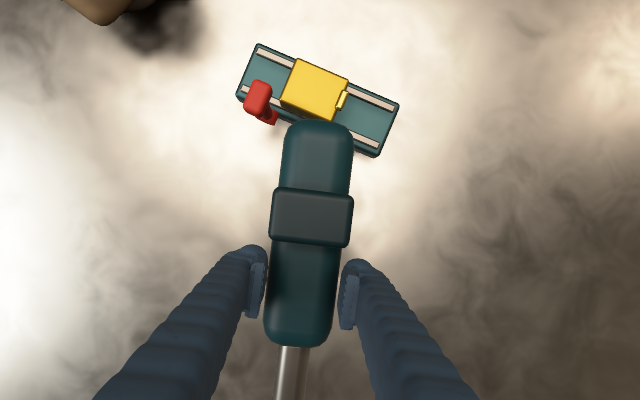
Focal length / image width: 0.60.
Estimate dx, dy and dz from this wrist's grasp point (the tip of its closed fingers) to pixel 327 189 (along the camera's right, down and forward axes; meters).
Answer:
(0.018, -0.072, -0.003)

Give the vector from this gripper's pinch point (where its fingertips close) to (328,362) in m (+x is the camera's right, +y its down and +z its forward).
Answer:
(0.022, 0.112, 0.130)

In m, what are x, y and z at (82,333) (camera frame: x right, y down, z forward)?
(-0.251, 0.141, 0.416)

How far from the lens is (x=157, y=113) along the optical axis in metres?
0.42

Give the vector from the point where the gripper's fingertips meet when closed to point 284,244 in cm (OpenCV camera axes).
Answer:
(-1.4, -3.1, -0.1)

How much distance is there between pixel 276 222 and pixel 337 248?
0.05m

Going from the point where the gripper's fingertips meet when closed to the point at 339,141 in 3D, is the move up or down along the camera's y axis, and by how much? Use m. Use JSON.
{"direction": "up", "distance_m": 0.107}

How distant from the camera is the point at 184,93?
0.42 metres

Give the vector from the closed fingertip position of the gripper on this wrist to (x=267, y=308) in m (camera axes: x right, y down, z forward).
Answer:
(-0.027, 0.019, 0.006)

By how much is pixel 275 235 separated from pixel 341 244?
0.157ft

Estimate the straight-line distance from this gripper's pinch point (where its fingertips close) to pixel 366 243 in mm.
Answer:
146

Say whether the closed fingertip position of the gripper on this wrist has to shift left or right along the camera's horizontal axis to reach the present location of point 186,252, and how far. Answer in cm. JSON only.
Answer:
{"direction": "left", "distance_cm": 12.9}

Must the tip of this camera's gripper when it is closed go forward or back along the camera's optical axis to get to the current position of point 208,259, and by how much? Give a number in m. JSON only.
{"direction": "forward", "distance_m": 0.124}

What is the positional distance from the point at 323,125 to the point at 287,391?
209mm

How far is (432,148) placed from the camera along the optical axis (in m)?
0.43

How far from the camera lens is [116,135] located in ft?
1.36

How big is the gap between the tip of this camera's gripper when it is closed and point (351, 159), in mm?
102

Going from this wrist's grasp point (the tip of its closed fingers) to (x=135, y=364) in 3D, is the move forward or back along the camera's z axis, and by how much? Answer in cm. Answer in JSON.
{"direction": "back", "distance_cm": 18.7}

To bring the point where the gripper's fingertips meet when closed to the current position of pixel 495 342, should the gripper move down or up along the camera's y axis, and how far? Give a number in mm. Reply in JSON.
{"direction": "down", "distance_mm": 93}

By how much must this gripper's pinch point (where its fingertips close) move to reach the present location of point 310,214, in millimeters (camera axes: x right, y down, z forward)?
(6, -54, -15)
